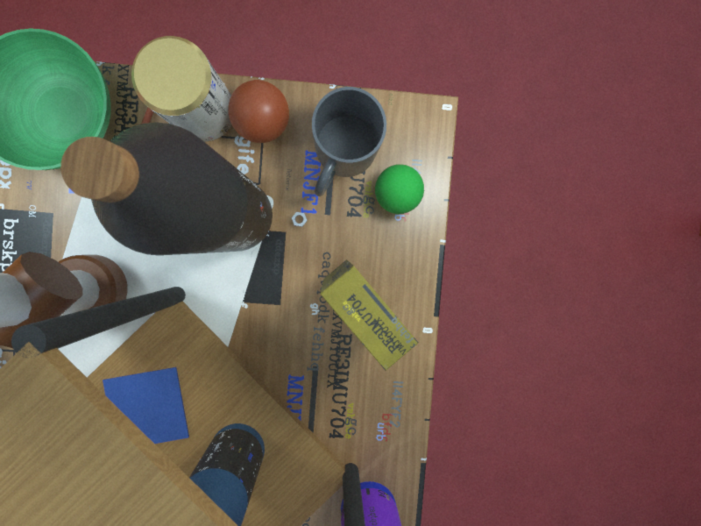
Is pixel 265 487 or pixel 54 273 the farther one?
pixel 265 487

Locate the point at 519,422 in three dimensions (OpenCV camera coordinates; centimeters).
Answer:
(54.8, 51.7, 140.3)

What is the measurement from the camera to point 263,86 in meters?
0.457

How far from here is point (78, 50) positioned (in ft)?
1.531

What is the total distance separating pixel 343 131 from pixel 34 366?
0.383 metres

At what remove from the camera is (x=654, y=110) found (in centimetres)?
138.2

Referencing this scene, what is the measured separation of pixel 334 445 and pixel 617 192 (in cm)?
130.5

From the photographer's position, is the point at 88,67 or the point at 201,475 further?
the point at 88,67

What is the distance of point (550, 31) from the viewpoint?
135.8cm

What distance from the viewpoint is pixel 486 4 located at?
4.417ft

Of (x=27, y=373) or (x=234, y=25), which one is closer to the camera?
(x=27, y=373)

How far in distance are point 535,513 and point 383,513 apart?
1.227 m

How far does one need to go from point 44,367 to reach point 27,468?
0.064m

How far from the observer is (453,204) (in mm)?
1366

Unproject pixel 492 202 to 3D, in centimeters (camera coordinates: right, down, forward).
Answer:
(45.0, -19.1, 137.1)

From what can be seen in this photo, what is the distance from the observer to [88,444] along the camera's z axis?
0.885 ft

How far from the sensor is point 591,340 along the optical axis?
140.3 centimetres

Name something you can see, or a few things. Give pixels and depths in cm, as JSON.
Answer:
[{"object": "ball", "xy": [400, 188], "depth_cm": 47.0}, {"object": "bottle", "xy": [166, 192], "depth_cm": 24.7}, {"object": "bowl", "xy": [47, 98], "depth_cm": 50.0}]
